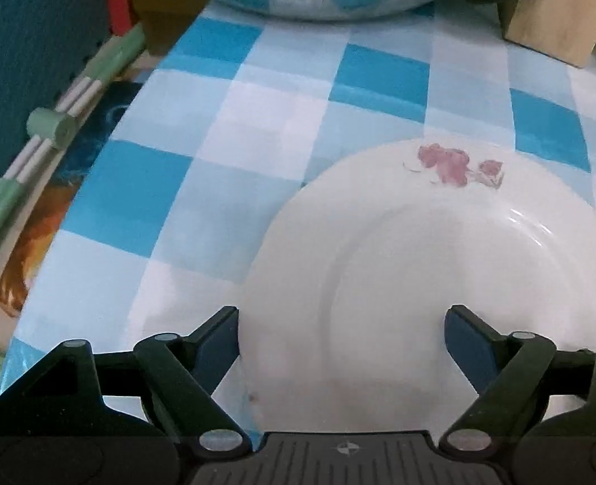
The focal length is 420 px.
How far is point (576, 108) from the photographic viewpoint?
0.23 metres

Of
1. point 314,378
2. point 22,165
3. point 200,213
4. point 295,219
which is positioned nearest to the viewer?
point 314,378

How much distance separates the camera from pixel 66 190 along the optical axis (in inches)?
19.00

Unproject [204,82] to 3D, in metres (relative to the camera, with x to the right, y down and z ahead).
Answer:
(-0.055, -0.089, 0.224)

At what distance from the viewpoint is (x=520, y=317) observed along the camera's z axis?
0.15 meters

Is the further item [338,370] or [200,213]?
[200,213]

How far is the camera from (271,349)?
0.475ft

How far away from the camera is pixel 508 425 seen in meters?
0.06

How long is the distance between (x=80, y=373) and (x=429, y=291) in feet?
0.42

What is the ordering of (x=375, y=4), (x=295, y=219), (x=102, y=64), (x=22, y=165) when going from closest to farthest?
(x=295, y=219)
(x=375, y=4)
(x=22, y=165)
(x=102, y=64)

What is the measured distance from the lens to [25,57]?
465 mm

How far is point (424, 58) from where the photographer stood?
9.50 inches

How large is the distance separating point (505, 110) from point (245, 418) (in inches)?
8.64

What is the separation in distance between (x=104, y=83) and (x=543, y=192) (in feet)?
2.12

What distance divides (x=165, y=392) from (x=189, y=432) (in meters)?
0.01

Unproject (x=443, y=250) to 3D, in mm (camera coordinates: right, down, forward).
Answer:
(60, 4, 168)

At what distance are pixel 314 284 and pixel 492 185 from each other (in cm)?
9.1

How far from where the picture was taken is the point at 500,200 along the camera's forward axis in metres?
0.17

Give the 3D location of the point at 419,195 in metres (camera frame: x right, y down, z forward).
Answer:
(0.052, -0.020, 0.175)

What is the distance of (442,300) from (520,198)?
6.1 centimetres

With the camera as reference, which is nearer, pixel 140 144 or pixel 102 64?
pixel 140 144

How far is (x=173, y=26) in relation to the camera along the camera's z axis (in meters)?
0.58

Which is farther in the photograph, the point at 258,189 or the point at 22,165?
the point at 22,165
